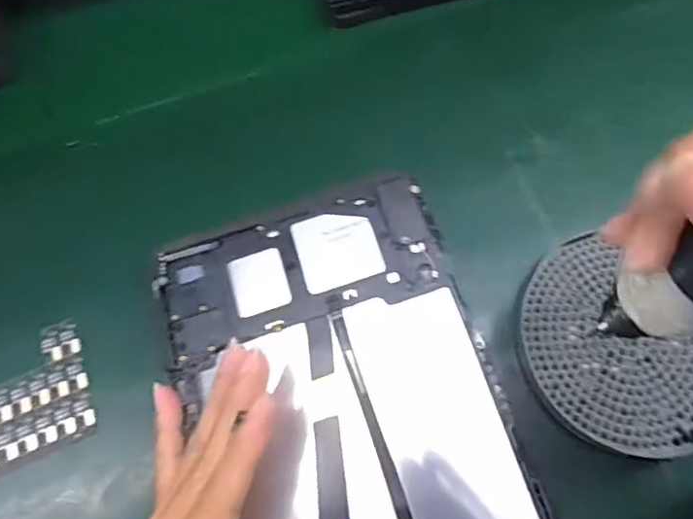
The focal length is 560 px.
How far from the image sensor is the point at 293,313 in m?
0.294

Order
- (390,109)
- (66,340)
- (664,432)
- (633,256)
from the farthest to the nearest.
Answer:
(390,109), (66,340), (664,432), (633,256)

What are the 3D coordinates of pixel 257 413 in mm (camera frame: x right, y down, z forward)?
(-34, 58, 228)

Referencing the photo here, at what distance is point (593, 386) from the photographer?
0.290 metres

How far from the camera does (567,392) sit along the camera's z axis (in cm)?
29.0

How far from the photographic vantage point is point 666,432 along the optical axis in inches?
11.09

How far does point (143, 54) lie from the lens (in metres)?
0.400

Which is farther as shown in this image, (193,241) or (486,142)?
(486,142)

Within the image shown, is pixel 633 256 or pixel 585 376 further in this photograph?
pixel 585 376

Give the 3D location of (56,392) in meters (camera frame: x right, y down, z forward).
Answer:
(-0.153, 0.068, 0.318)

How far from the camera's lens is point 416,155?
0.348 m

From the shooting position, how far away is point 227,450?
22.9 centimetres

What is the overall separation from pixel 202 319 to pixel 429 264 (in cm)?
12.0

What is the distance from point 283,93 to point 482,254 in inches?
6.99

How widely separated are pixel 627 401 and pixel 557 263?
77 mm

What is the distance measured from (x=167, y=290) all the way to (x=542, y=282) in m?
0.202

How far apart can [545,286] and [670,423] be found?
88 millimetres

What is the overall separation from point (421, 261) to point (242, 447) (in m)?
0.126

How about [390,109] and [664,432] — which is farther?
[390,109]

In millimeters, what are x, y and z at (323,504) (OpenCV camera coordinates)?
(-9, 109, 270)

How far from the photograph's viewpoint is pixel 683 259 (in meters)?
0.177

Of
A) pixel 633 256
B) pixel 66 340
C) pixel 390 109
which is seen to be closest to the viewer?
pixel 633 256

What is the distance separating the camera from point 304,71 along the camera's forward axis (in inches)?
14.98
